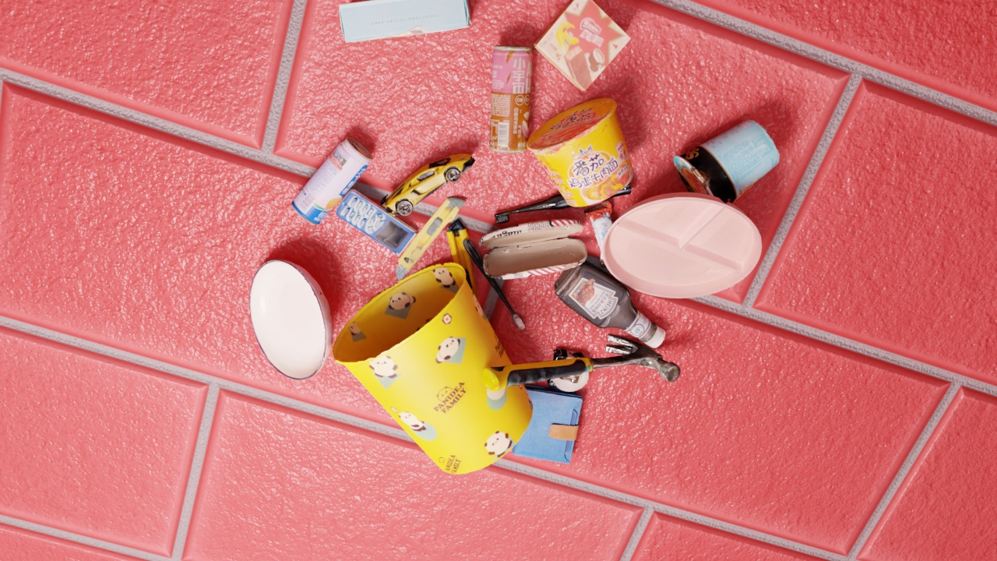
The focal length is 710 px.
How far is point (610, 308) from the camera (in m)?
1.126
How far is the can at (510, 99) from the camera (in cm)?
103.2
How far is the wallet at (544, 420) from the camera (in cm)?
122.4
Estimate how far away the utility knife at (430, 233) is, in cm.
112.5
